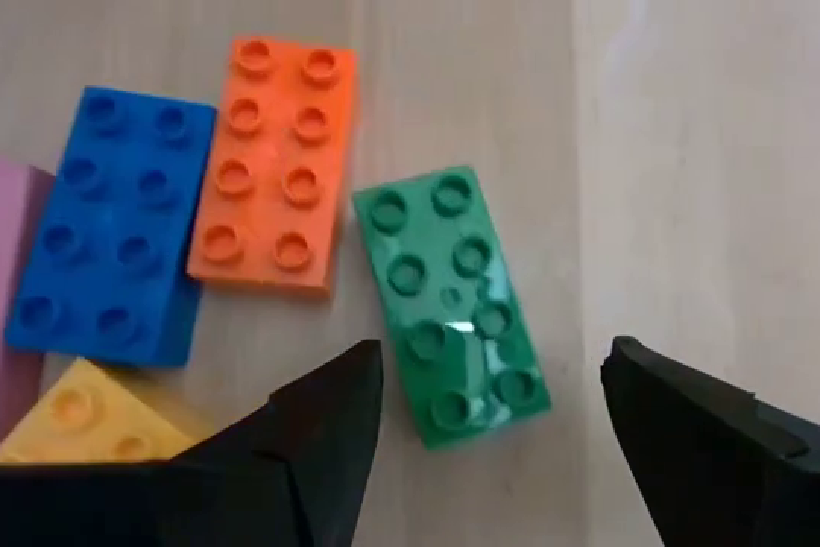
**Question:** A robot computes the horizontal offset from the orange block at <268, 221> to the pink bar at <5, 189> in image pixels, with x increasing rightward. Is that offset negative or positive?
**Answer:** negative

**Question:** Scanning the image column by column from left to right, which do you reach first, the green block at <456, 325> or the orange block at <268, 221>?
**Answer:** the orange block

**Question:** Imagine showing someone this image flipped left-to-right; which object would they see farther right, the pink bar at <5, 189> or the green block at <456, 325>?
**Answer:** the pink bar

